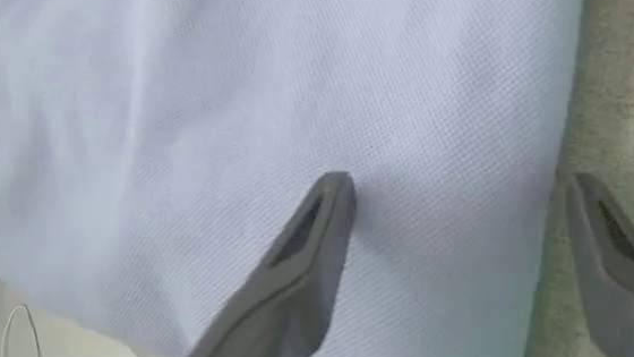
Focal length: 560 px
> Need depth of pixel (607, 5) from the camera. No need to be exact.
Pixel (607, 5) has a depth from the camera of 4in.
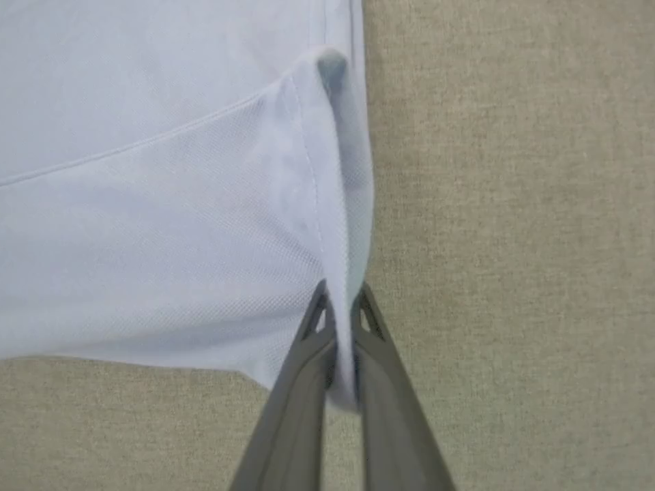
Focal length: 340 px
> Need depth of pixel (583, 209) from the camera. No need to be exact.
Pixel (583, 209) has a depth from the camera of 5in.
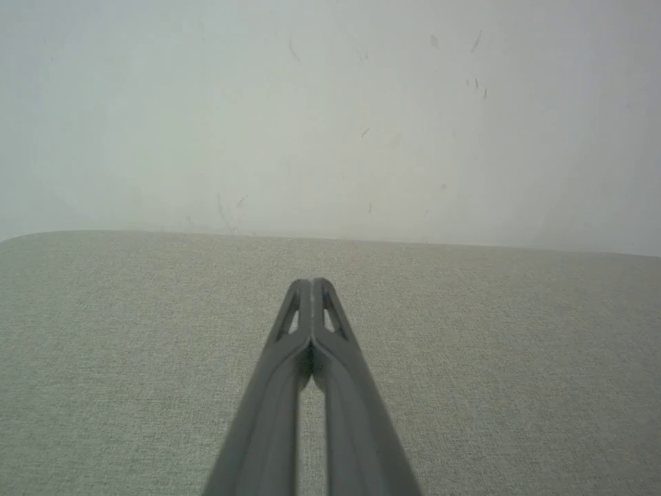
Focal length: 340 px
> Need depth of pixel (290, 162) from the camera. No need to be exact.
Pixel (290, 162) has a depth from the camera of 22in.
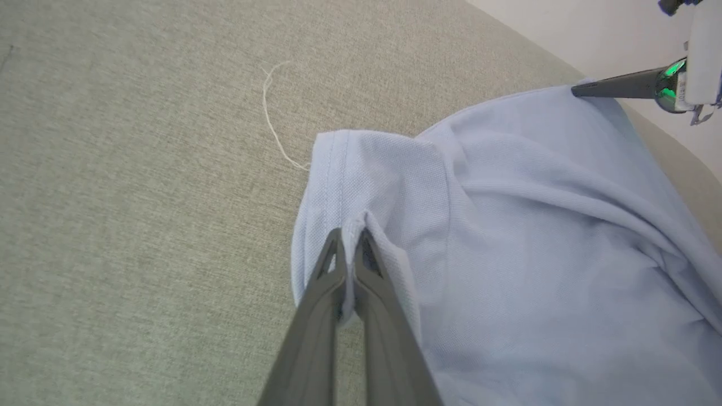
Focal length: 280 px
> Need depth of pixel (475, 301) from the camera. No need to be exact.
Pixel (475, 301) has a depth from the camera of 6in.
